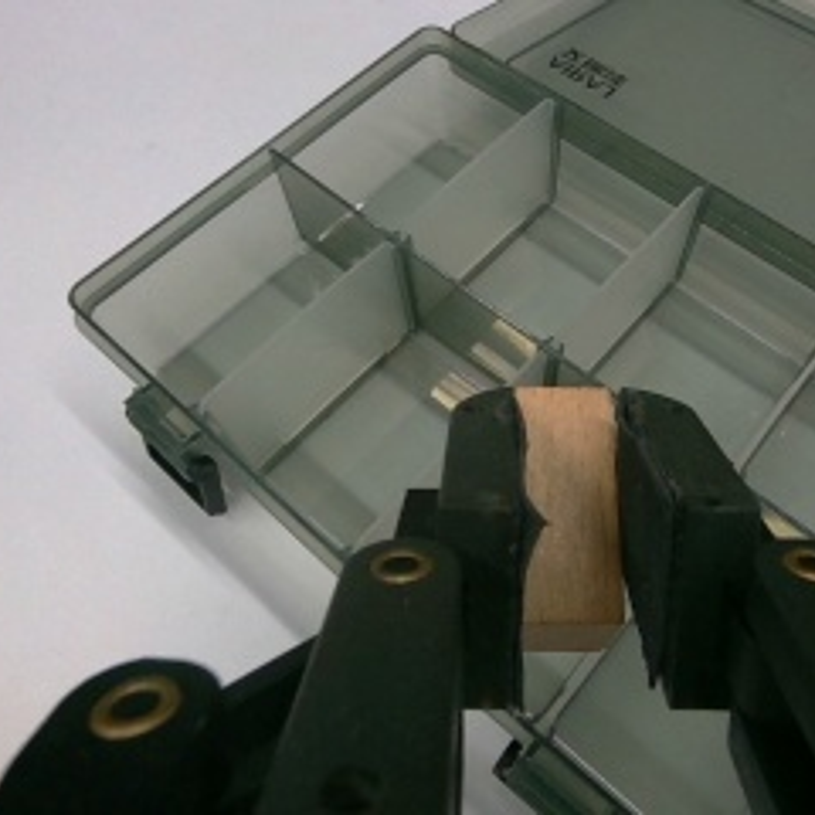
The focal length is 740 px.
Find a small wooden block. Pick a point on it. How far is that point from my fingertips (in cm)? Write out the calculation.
Where the fingertips would meet: pixel (563, 449), depth ≈ 11.2 cm
Small wooden block: pixel (572, 619), depth ≈ 8.9 cm
Forward = object depth - fingertip depth = 8.9 - 11.2 = -2.3 cm
Right of the fingertips ≈ -0.1 cm
Down from the fingertips ≈ 1.9 cm
Distance = √(forward² + right² + down²) = √((-2.3)² + (-0.1)² + 1.9²) = 3.0 cm
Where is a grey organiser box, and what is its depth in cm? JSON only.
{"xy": [731, 205], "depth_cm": 18.6}
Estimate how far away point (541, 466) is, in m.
0.096
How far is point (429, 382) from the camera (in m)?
0.209
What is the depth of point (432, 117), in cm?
23.8
